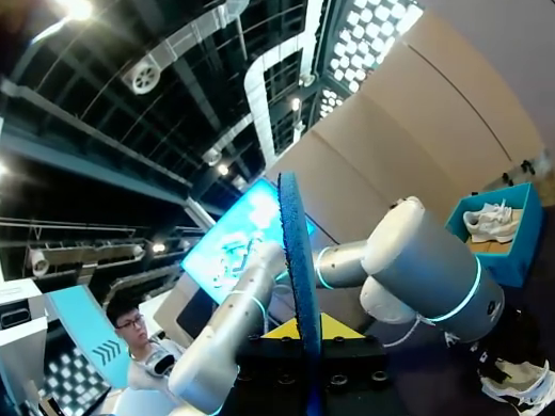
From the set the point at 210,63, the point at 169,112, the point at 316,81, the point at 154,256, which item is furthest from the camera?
the point at 154,256

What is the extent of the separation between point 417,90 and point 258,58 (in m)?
3.554

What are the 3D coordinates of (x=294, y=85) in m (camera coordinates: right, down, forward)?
(0.360, -3.718, 6.105)

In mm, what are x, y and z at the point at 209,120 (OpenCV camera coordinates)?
(-1775, -2245, 5262)

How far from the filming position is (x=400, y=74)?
5.700ft

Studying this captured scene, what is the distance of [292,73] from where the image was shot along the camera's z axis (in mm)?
5646

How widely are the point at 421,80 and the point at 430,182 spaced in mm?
1126

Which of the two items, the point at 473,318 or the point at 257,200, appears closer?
the point at 473,318

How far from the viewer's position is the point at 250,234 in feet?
6.065

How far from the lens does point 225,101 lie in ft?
17.589

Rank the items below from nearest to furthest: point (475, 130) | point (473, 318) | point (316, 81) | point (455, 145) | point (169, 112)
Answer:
point (473, 318) < point (475, 130) < point (455, 145) < point (169, 112) < point (316, 81)

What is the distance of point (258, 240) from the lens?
6.053 feet

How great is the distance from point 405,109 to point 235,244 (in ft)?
7.140

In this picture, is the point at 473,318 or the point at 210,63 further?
the point at 210,63

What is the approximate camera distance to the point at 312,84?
6.098 m

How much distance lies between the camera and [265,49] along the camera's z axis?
4105mm

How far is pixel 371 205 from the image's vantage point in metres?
2.044

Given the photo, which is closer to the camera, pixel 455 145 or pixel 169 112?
pixel 455 145

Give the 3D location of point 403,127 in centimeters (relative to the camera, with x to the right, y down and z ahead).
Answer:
(135.7, -94.5, 210.9)

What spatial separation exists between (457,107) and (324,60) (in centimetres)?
497.2

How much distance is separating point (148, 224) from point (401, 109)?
6.842 metres

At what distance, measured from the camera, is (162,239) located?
6.513 metres

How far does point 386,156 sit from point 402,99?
0.675 m
